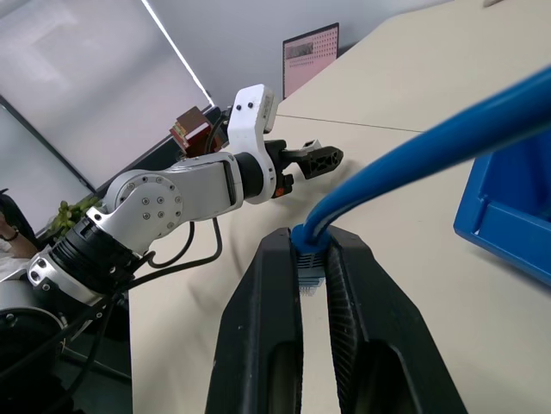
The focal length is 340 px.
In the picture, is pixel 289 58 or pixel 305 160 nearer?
pixel 305 160

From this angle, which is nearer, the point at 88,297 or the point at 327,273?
the point at 327,273

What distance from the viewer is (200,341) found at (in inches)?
11.91

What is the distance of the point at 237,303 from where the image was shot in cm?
6.7

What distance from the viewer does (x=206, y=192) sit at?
297 millimetres

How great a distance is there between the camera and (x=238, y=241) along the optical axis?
0.398 m

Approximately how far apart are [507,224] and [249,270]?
164mm

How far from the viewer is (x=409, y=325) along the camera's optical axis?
0.061 meters

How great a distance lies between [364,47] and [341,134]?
340mm

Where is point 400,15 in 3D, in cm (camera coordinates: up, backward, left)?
(40.8, -71.6, -27.6)

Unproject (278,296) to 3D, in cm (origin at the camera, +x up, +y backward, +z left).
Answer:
(-1.7, -6.5, -0.1)

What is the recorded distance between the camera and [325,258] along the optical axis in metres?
0.087

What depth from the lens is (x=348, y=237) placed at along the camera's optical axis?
0.282 feet

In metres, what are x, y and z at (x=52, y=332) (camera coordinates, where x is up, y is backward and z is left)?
(-0.091, -0.243, 0.158)

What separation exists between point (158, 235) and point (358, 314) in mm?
246

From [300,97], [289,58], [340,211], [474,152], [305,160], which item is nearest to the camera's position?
[474,152]

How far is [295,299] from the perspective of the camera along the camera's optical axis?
0.215 feet

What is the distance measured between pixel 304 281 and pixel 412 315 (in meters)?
0.039

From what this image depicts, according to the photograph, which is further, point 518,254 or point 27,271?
point 27,271

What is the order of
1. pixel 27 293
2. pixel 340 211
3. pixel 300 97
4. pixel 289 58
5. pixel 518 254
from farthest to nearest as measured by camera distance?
pixel 289 58 > pixel 300 97 > pixel 27 293 > pixel 518 254 > pixel 340 211

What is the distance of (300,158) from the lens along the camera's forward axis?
34.2 centimetres

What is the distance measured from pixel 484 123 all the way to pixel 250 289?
4.9 cm

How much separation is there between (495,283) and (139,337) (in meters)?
0.330
